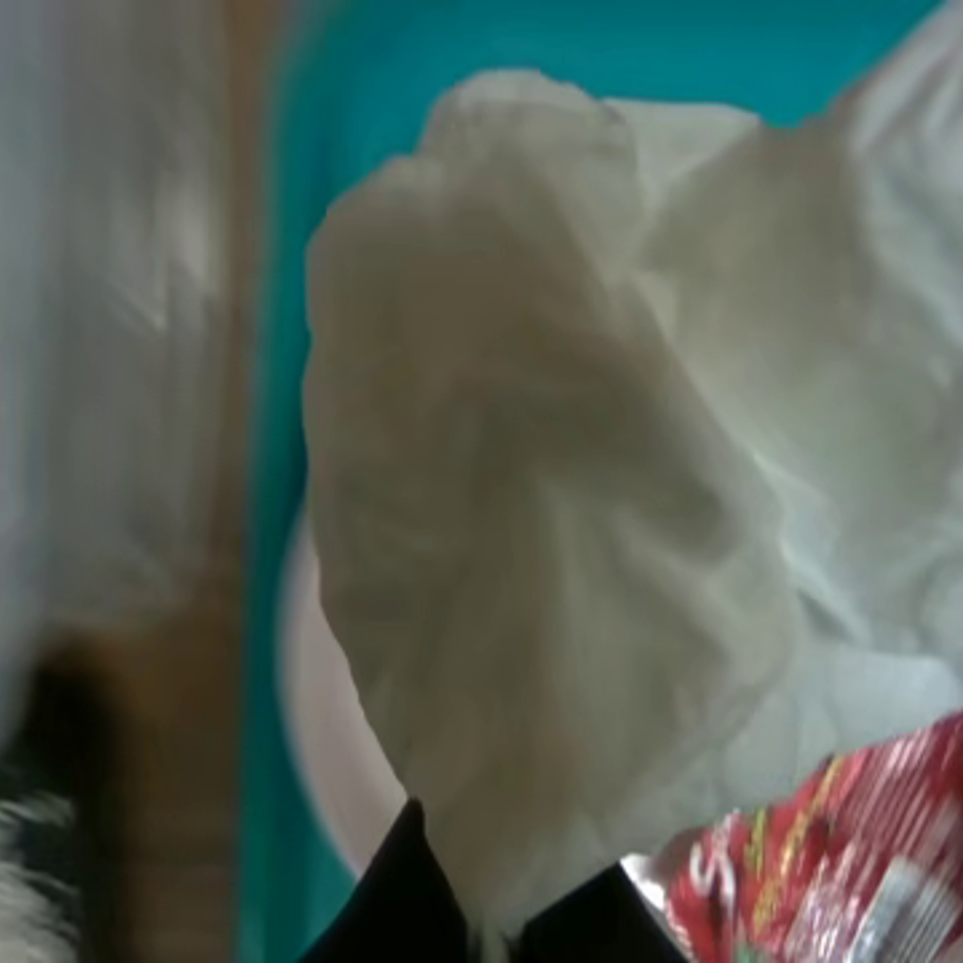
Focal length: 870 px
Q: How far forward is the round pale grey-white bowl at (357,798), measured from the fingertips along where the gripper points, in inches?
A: Approx. 3.1 inches.
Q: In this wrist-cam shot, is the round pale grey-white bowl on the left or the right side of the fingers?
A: Left.
